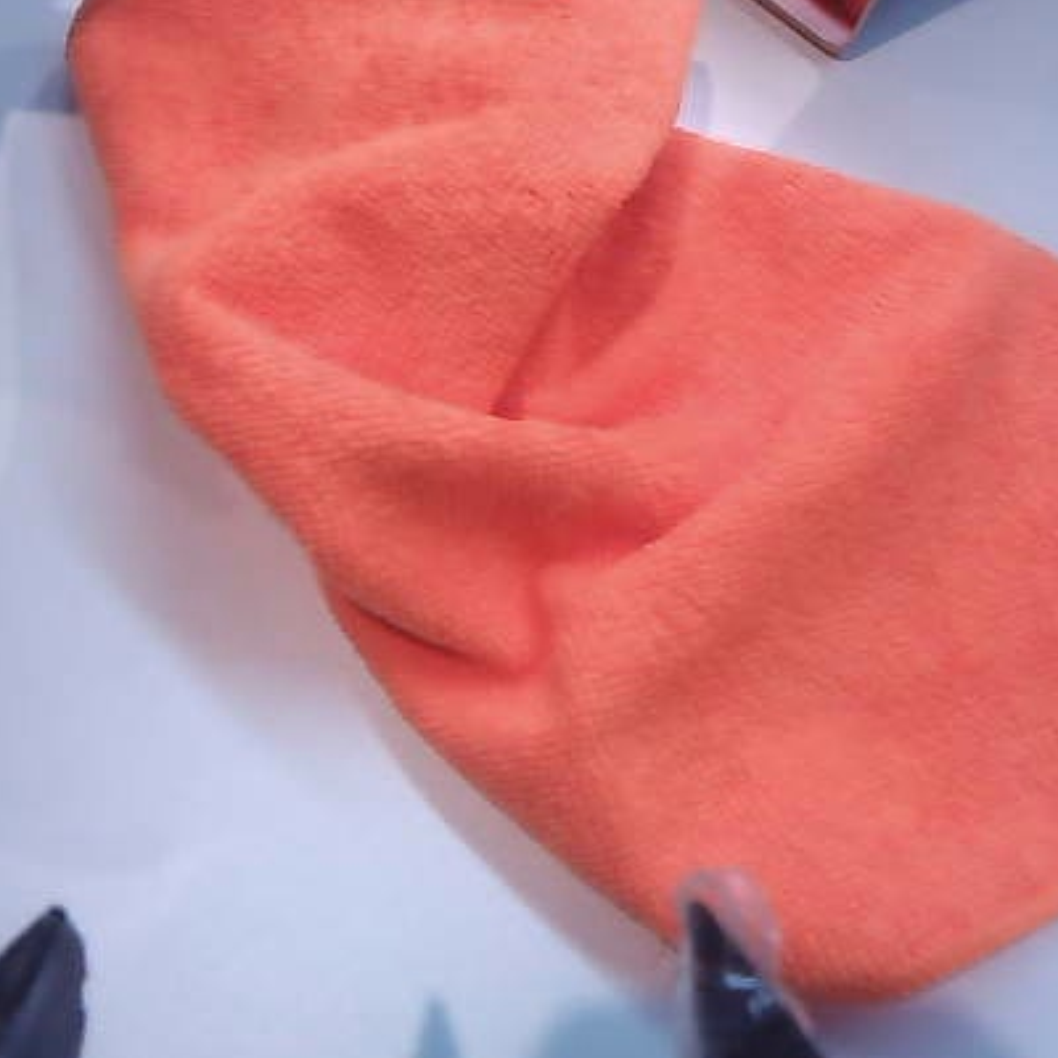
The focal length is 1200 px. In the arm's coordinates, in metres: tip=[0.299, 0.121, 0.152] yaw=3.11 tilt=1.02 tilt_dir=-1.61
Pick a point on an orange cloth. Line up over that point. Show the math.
Orange cloth: at (765, 517)
Where the gripper would land: (442, 1007)
Error right in the image ≈ 0.053 m
Error up in the image ≈ 0.077 m
Image right, in the arm's axes = (cos(yaw), sin(yaw)) = (cos(3.11), sin(3.11)) = (-1.000, 0.032)
Image up, in the arm's axes = (-sin(yaw), cos(yaw)) = (-0.032, -1.000)
Move = error right × image right + error up × image up = 0.053 × (-1.000, 0.032) + 0.077 × (-0.032, -1.000) = (-0.055, -0.075) m
Target = tip + move = (0.299, 0.121) + (-0.055, -0.075) = (0.244, 0.046) m
Length of the move = √((-0.055)² + (-0.075)²) = 0.093 m
Lined up already (within 0.02 m)? 0.093 ≥ 0.02, so no
